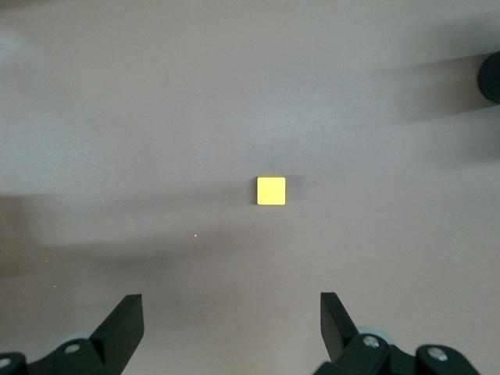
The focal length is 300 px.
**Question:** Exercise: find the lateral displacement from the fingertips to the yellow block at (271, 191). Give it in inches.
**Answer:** 1.9 inches to the right

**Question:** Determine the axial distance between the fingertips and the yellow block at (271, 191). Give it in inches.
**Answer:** 15.5 inches

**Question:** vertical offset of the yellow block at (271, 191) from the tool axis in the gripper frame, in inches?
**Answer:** 0.4 inches up

